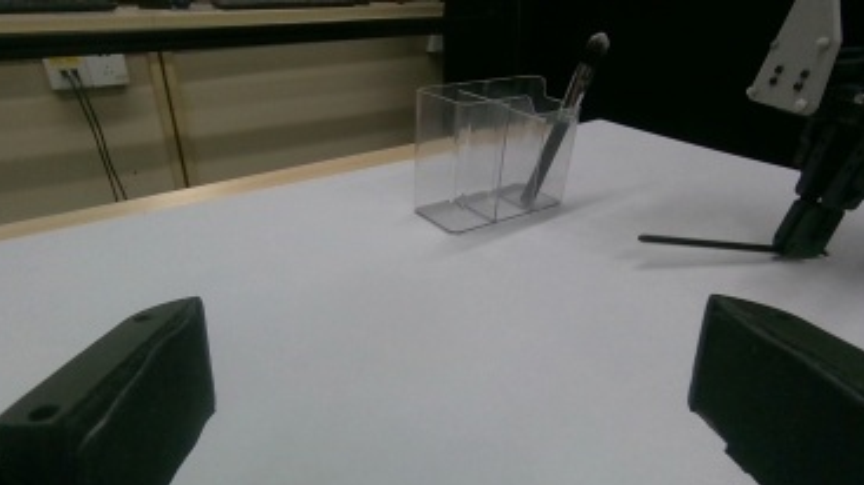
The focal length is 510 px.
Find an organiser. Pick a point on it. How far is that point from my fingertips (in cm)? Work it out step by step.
Where the fingertips would meet: pixel (442, 317), depth ~ 11.4 cm
Organiser: pixel (495, 130), depth ~ 37.0 cm
Ahead = object depth - fingertip depth = 37.0 - 11.4 = 25.6 cm
Right of the fingertips ~ 6.0 cm
Down from the fingertips ~ -11.8 cm
Distance = sqrt(ahead**2 + right**2 + down**2) = sqrt(25.6**2 + 6.0**2 + (-11.8)**2) = 28.8 cm
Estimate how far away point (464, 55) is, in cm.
142.1
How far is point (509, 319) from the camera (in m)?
0.31
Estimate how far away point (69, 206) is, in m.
1.33
